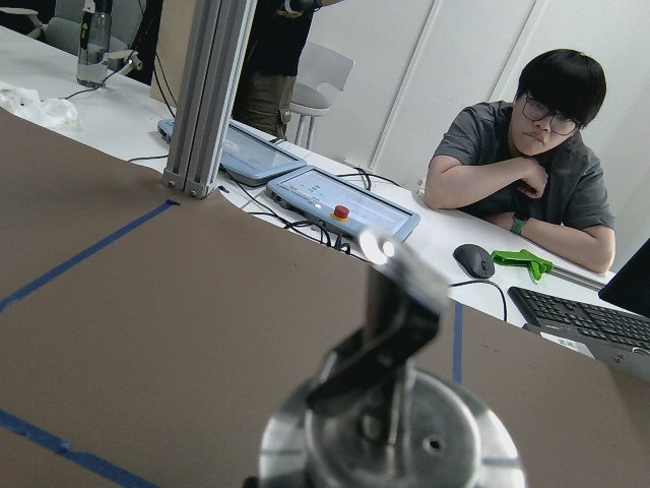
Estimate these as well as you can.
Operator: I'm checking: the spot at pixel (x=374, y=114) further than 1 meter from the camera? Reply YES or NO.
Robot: YES.
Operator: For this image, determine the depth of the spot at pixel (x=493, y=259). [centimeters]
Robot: The camera is 104.5 centimeters from the spot at pixel (x=493, y=259).
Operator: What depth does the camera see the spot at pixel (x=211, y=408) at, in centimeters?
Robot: Around 36.6 centimeters.
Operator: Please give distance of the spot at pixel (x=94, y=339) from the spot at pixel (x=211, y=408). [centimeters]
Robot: I'd say 11.5 centimeters.
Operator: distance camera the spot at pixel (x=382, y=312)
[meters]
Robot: Approximately 0.177 meters.
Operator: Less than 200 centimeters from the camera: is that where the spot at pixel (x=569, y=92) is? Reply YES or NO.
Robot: YES.
